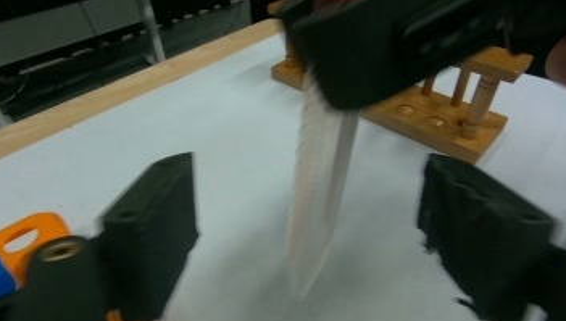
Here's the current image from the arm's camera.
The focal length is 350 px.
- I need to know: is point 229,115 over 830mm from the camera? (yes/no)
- No
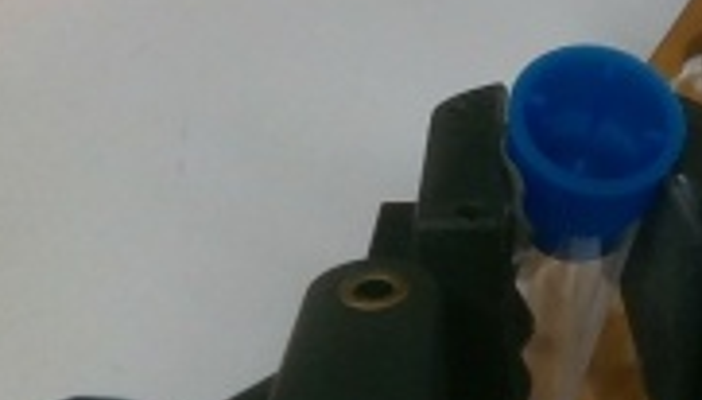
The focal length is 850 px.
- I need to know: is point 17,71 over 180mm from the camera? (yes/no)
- Yes
